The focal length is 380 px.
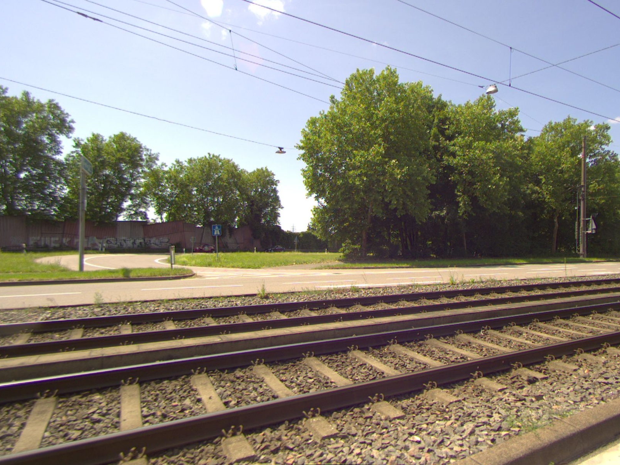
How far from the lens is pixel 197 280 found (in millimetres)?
13493

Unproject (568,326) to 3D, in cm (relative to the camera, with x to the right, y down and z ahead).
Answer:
(456, 158, 641)

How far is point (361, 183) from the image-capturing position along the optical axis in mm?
27668

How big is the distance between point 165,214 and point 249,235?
1580cm

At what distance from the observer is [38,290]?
11086 mm

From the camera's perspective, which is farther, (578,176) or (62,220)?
(62,220)

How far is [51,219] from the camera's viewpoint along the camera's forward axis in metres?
49.9

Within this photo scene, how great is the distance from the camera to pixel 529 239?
137ft

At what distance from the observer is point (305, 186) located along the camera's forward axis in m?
36.2

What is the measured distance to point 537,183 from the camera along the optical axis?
46201mm

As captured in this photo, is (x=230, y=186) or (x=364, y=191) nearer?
(x=364, y=191)

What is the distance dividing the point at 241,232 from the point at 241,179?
398 inches

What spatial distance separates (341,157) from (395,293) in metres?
24.0

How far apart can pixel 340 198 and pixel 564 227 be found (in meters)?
29.7

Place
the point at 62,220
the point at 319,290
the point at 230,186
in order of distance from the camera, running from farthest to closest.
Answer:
the point at 230,186 > the point at 62,220 > the point at 319,290

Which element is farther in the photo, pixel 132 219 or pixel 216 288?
pixel 132 219

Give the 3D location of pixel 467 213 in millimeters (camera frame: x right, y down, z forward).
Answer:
(16025, -1856, 37656)

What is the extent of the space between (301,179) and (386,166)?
1149 centimetres

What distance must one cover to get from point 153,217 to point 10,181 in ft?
77.8

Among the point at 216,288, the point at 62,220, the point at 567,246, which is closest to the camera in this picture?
the point at 216,288

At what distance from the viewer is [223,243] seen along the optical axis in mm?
72460

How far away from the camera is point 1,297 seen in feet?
31.7

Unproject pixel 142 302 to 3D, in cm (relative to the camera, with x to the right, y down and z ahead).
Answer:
(-349, 141, 822)
